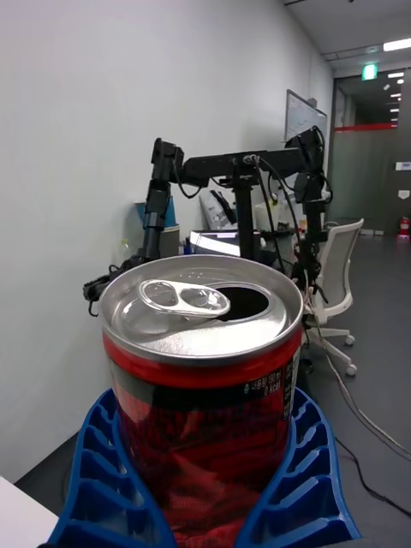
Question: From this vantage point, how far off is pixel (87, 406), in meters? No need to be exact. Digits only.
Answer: 1.65

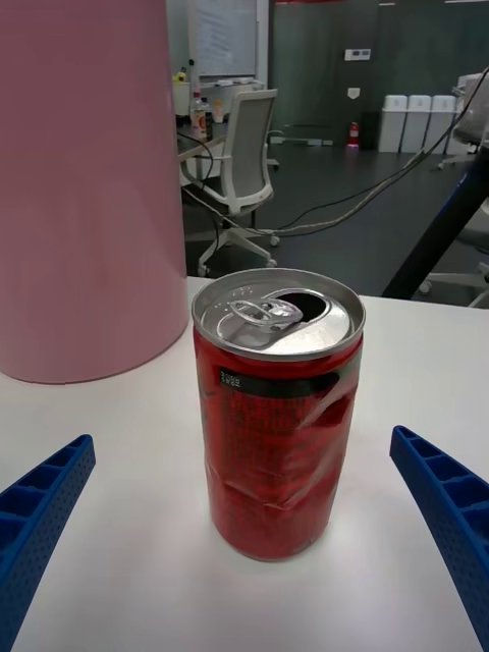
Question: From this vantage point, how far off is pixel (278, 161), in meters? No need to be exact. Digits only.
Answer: 5.17

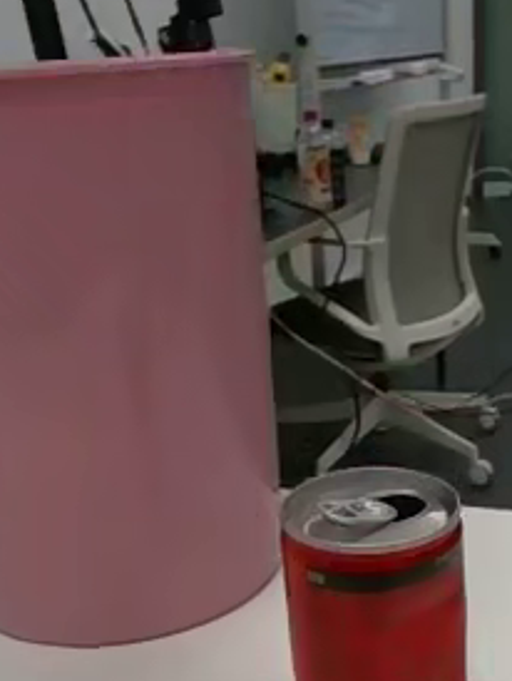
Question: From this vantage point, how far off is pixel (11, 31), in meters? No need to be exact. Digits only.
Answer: 2.49

